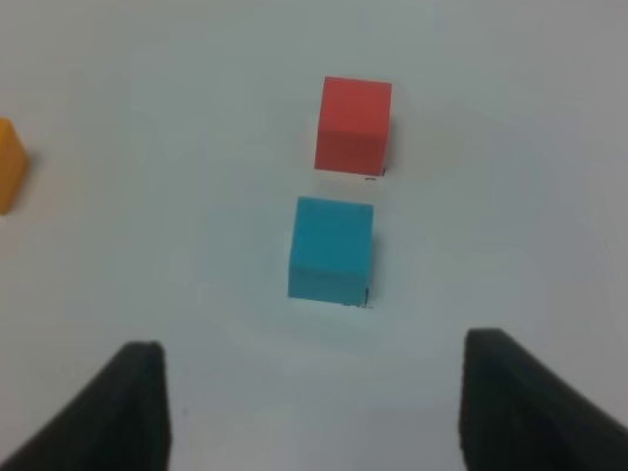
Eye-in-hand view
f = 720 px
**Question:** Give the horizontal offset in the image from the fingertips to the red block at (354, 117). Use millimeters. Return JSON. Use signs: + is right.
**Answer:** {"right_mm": 47}

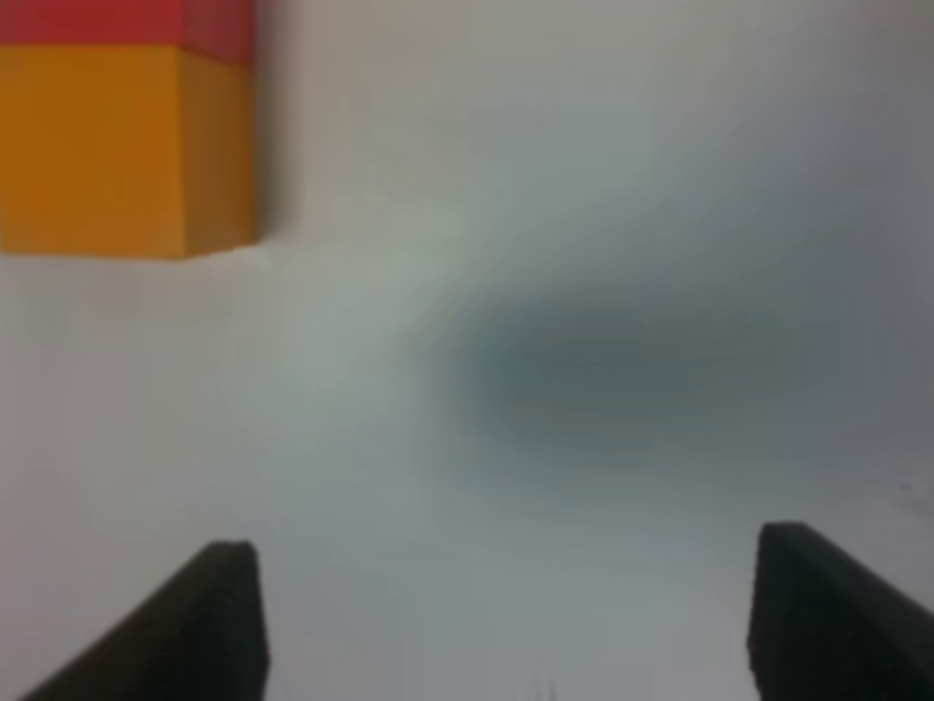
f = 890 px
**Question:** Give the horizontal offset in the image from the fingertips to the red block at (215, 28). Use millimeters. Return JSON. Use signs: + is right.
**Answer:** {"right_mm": -53}

